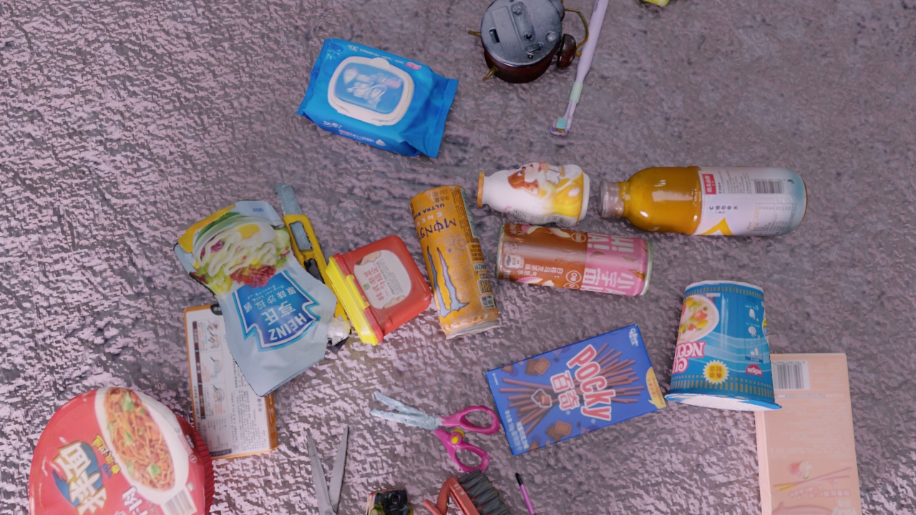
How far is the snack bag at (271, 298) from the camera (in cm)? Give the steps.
Opposite edges: (214, 213), (308, 368)
Real size across the view ≈ 17.8 cm
Size in pixels = sqrt((308 - 214)^2 + (368 - 213)^2) = 181 px
Focal length ≈ 660 px
Depth = focal length * real size / size in pixels = 660 * 17.8 / 181 = 64.9 cm
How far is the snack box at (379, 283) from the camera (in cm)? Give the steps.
Opposite edges: (334, 254), (383, 339)
Real size across the view ≈ 9.6 cm
Size in pixels = sqrt((383 - 334)^2 + (339 - 254)^2) = 98 px
Depth = focal length * real size / size in pixels = 660 * 9.6 / 98 = 64.7 cm
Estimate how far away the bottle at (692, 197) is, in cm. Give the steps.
Opposite edges: (601, 200), (806, 200)
Real size across the view ≈ 20.1 cm
Size in pixels = 806 - 601 = 205 px
Depth = focal length * real size / size in pixels = 660 * 20.1 / 205 = 64.7 cm
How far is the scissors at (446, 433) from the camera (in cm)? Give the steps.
Opposite edges: (369, 412), (499, 429)
Real size across the view ≈ 12.8 cm
Size in pixels = sqrt((499 - 369)^2 + (429 - 412)^2) = 131 px
Depth = focal length * real size / size in pixels = 660 * 12.8 / 131 = 64.5 cm
